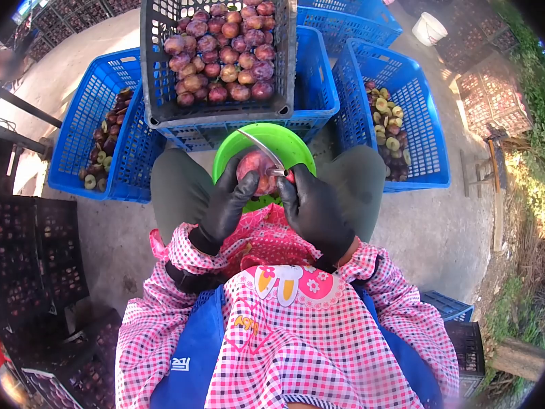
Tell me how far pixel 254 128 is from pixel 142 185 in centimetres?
45.1

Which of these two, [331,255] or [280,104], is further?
[280,104]

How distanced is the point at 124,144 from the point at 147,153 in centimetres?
15.4

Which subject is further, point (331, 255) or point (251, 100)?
point (251, 100)

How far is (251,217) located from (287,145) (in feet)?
0.902

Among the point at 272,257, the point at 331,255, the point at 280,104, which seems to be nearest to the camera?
the point at 331,255

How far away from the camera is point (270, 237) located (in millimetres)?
420

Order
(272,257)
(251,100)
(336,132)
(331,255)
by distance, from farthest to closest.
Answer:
1. (336,132)
2. (251,100)
3. (272,257)
4. (331,255)

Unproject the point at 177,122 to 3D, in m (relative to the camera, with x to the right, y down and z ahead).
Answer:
(-0.221, -0.194, 0.428)

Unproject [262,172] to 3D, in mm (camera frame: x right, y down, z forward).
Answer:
(-14, -44, 290)

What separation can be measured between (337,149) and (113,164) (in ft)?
2.534

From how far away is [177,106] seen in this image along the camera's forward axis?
52.3 centimetres

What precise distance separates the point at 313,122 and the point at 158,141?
58.0 centimetres

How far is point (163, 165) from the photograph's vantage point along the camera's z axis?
40.6 centimetres

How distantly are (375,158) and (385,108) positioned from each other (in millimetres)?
507

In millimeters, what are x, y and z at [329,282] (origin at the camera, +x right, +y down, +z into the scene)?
(80, 108, 269)

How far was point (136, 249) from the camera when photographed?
0.724 m

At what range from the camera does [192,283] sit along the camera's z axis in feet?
0.997

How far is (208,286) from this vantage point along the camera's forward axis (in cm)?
31.8

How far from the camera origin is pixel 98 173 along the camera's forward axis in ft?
2.041

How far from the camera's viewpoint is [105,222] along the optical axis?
71.5 centimetres

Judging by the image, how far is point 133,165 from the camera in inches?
22.04
